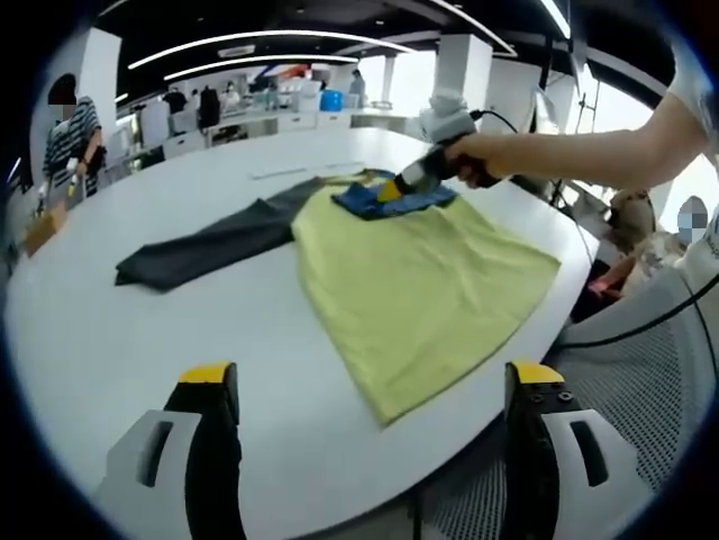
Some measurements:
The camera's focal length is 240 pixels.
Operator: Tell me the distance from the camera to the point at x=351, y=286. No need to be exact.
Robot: ~0.25 m
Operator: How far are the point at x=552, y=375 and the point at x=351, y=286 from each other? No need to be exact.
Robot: ~0.20 m
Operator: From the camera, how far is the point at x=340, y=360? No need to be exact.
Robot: ~0.18 m
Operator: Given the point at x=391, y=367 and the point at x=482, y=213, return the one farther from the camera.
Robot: the point at x=482, y=213
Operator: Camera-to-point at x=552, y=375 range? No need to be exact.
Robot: ~0.08 m
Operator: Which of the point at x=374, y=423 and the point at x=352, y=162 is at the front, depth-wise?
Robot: the point at x=374, y=423
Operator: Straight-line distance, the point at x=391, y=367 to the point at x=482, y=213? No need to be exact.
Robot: ~0.37 m
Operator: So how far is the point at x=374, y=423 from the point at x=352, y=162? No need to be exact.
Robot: ~0.59 m
